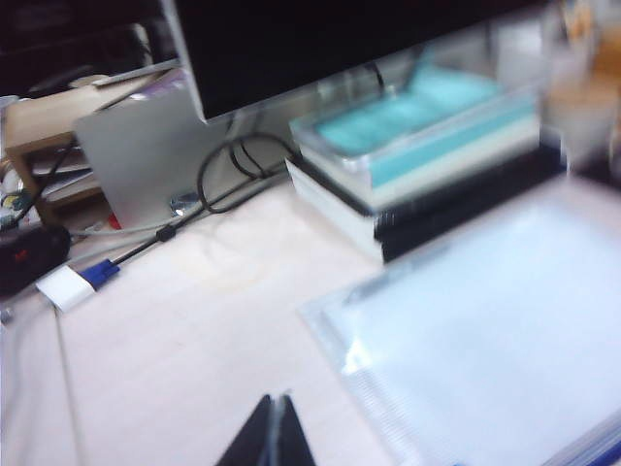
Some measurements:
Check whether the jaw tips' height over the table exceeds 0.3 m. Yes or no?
No.

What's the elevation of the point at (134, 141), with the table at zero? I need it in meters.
0.113 m.

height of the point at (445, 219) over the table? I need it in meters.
0.018 m.

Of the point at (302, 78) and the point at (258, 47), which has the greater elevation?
The point at (258, 47).

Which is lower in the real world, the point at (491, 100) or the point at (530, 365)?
The point at (530, 365).

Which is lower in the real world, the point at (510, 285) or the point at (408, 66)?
The point at (510, 285).

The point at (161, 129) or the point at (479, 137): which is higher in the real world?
The point at (161, 129).

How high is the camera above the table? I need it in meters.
0.319 m.

